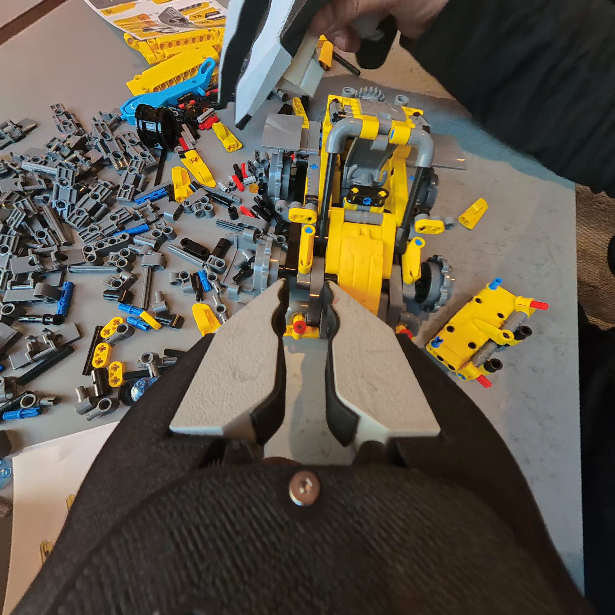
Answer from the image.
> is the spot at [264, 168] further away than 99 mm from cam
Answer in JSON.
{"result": true}
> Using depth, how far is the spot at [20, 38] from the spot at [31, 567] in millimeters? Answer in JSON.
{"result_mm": 450}
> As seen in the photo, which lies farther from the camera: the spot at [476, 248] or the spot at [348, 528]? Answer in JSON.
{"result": "spot at [476, 248]"}
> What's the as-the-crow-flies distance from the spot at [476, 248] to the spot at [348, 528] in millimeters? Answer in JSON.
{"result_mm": 239}
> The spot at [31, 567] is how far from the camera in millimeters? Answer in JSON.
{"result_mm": 126}
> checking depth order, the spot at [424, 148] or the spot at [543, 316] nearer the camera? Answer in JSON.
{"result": "spot at [424, 148]"}
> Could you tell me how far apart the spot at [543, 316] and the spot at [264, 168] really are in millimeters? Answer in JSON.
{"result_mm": 251}
